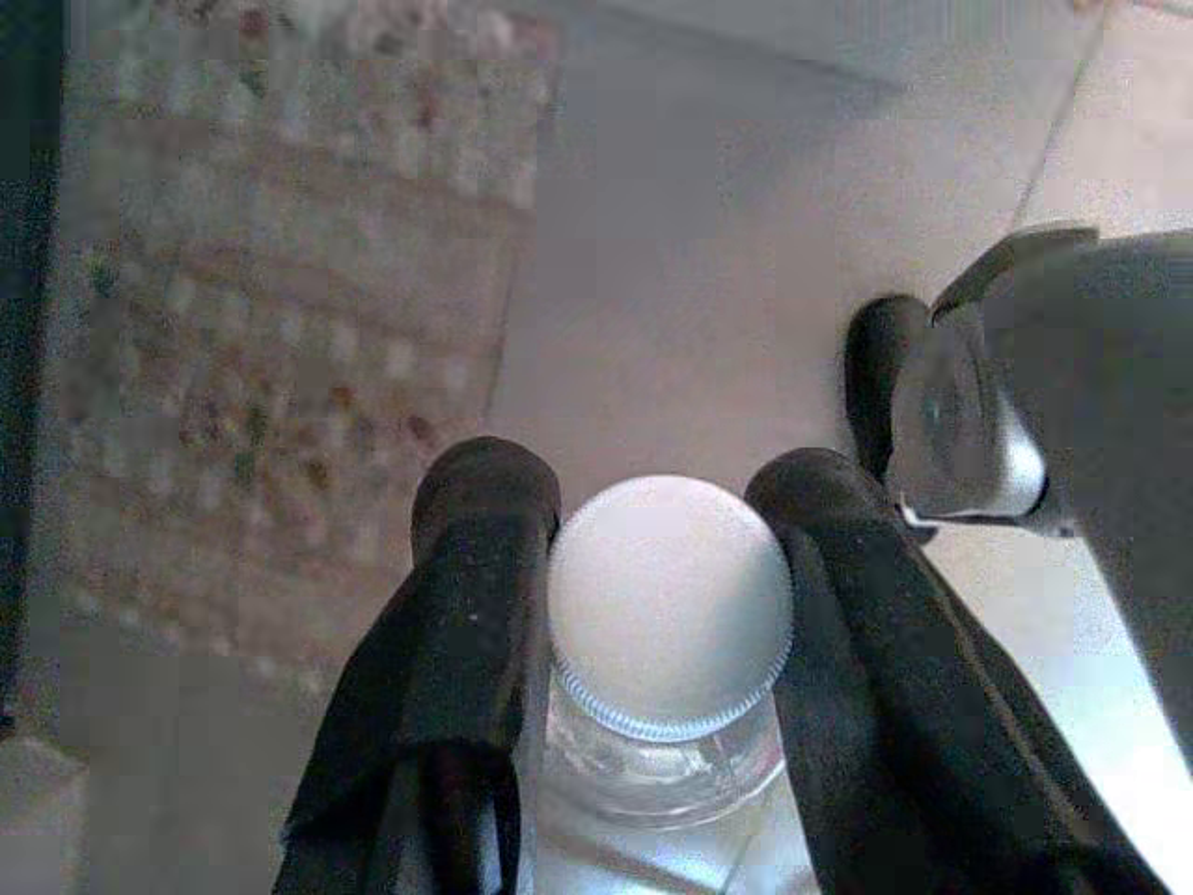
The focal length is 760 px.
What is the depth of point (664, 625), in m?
0.080
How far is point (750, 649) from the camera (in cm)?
8.0
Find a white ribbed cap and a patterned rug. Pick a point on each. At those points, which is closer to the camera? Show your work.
White ribbed cap: pixel (668, 595), depth ≈ 8.1 cm
Patterned rug: pixel (301, 200), depth ≈ 63.4 cm
Compare the depths: 8.1 < 63.4
Closer to the camera: white ribbed cap
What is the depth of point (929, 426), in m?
0.306
